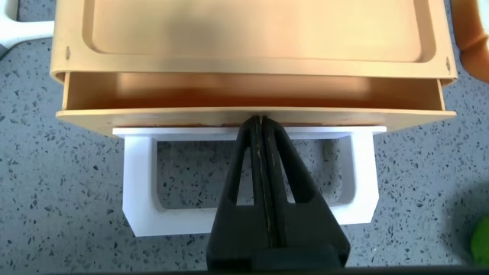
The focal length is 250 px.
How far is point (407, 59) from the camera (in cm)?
12.5
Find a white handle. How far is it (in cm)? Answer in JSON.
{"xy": [155, 221], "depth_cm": 13.2}
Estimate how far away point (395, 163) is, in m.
0.20
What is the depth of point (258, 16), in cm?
12.0
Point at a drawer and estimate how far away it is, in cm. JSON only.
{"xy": [111, 99], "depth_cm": 13.0}
